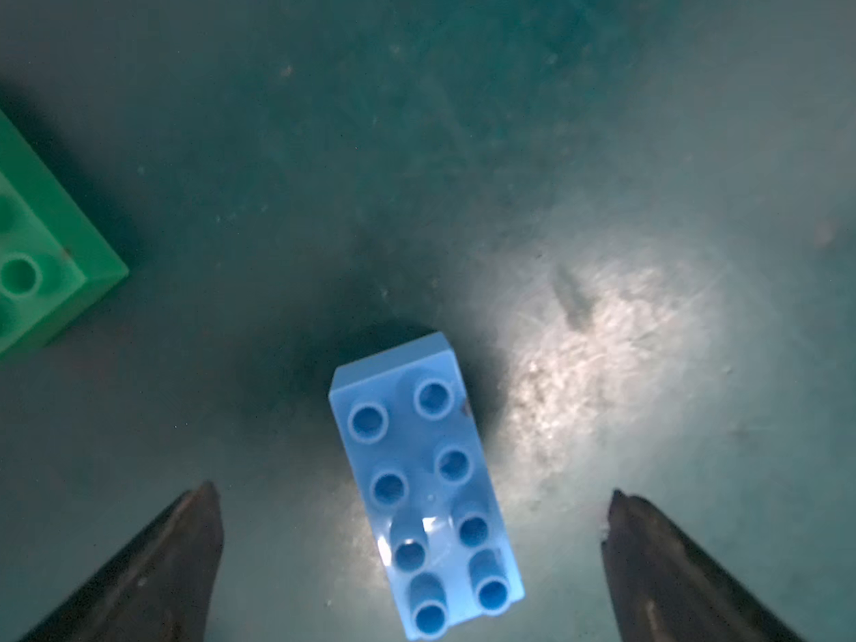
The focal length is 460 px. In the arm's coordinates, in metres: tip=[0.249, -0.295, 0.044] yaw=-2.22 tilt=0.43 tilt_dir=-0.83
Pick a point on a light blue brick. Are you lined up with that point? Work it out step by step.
Light blue brick: at (401, 406)
Going straight down, the gripper lands at: (412, 490)
Error right in the picture ≈ -0.003 m
Error up in the picture ≈ 0.019 m
Picture right, in the arm's axes = (cos(yaw), sin(yaw)) = (cos(-2.22), sin(-2.22)) = (-0.605, -0.797)
Picture up, in the arm's axes = (-sin(yaw), cos(yaw)) = (0.797, -0.605)
Move = error right × picture right + error up × picture up = -0.003 × (-0.605, -0.797) + 0.019 × (0.797, -0.605) = (0.017, -0.009) m
New position = tip + move = (0.249, -0.295) + (0.017, -0.009) = (0.266, -0.304) m
Length of the move = √(0.017² + (-0.009)²) = 0.019 m
Lined up (within 0.02 m)? 0.019 < 0.02, so yes
